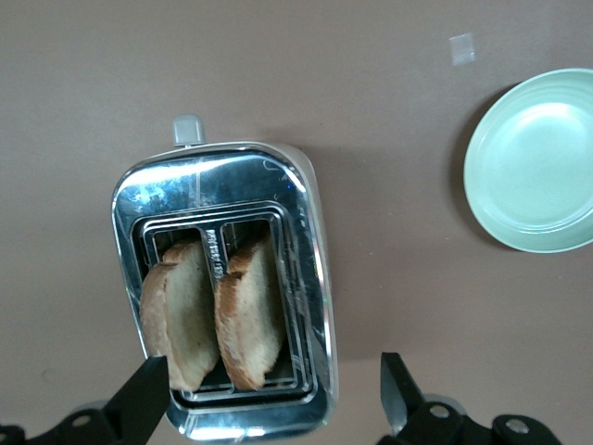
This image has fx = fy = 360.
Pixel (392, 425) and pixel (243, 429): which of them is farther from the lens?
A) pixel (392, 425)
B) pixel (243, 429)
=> B
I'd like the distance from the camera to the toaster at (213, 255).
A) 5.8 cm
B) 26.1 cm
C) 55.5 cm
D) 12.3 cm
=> B
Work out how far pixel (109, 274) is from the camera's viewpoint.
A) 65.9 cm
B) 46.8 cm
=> B
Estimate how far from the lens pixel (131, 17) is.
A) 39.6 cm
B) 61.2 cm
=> A
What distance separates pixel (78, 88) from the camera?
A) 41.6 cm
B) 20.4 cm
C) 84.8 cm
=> A
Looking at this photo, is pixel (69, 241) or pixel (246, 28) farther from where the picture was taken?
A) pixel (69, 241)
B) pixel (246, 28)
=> A
